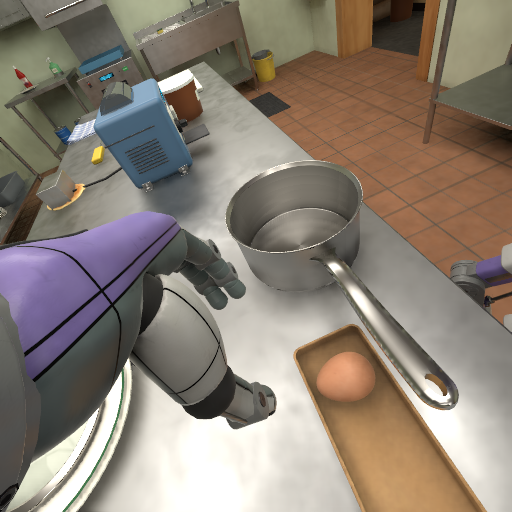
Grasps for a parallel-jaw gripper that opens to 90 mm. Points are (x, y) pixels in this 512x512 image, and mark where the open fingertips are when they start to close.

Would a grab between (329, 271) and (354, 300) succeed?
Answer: No

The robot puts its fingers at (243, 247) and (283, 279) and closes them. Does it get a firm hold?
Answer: No

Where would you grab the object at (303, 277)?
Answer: [[325, 301], [357, 273]]

